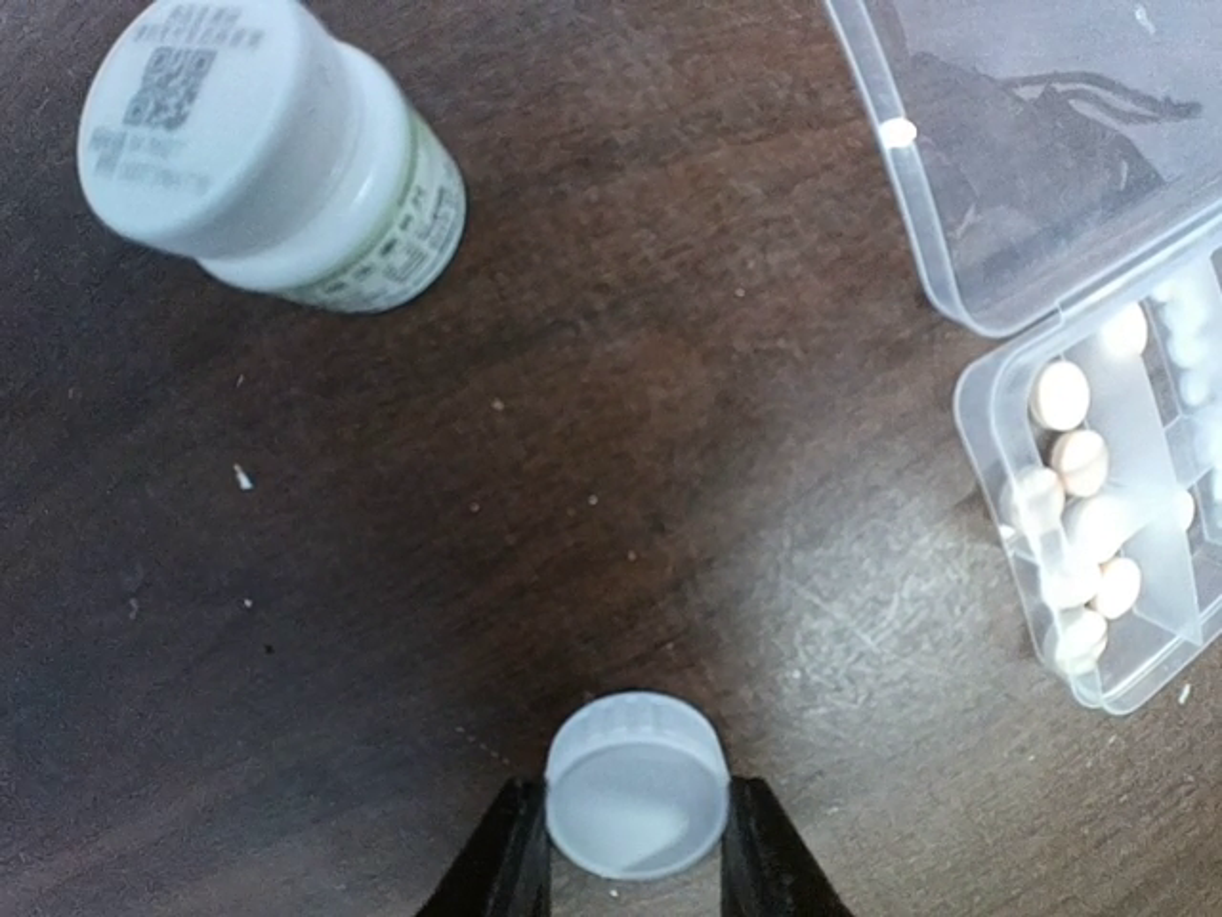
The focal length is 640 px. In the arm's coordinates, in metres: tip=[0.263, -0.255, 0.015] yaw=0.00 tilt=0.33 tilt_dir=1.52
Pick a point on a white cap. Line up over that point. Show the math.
White cap: pixel (634, 784)
Where the gripper would land: (635, 810)
Error right in the image ≈ 0.000 m
Error up in the image ≈ 0.009 m
Image right, in the arm's axes = (cos(yaw), sin(yaw)) = (cos(0.00), sin(0.00)) = (1.000, 0.000)
Image up, in the arm's axes = (-sin(yaw), cos(yaw)) = (0.000, 1.000)
Move = error right × image right + error up × image up = 0.000 × (1.000, 0.000) + 0.009 × (0.000, 1.000) = (0.000, 0.009) m
Target = tip + move = (0.263, -0.255) + (0.000, 0.009) = (0.263, -0.246) m
Distance to move = √(0.000² + 0.009²) = 0.009 m
Lined up before the move (within 0.02 m)? 0.009 < 0.02, so yes
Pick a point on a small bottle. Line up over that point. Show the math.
Small bottle: pixel (270, 155)
Where the gripper would land: (635, 810)
Error right in the image ≈ -0.030 m
Error up in the image ≈ 0.083 m
Image right, in the arm's axes = (cos(yaw), sin(yaw)) = (cos(0.00), sin(0.00)) = (1.000, 0.000)
Image up, in the arm's axes = (-sin(yaw), cos(yaw)) = (0.000, 1.000)
Move = error right × image right + error up × image up = -0.030 × (1.000, 0.000) + 0.083 × (0.000, 1.000) = (-0.030, 0.083) m
Target = tip + move = (0.263, -0.255) + (-0.030, 0.083) = (0.233, -0.172) m
Distance to move = √((-0.030)² + 0.083²) = 0.088 m
Lined up before the move (within 0.02 m)? 0.088 ≥ 0.02, so no
